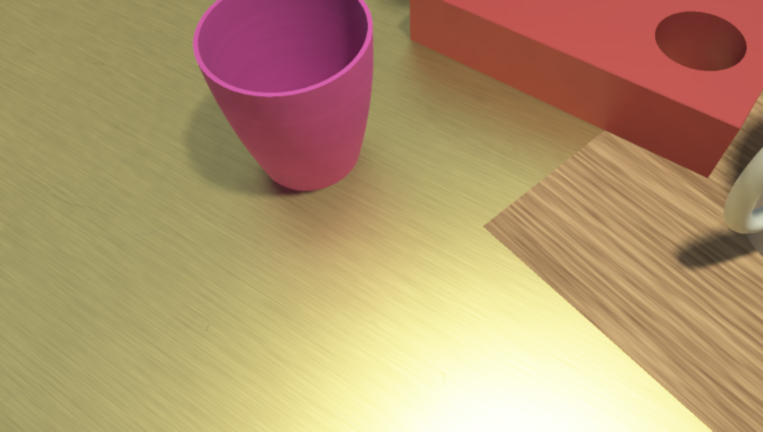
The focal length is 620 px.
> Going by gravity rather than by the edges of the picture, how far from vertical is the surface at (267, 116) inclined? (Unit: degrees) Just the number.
4
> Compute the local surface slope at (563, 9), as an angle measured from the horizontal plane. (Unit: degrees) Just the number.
0
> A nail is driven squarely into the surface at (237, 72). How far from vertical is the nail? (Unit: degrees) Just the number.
82
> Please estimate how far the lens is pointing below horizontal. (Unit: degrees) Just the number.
57
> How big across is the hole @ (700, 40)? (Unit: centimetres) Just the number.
4.4
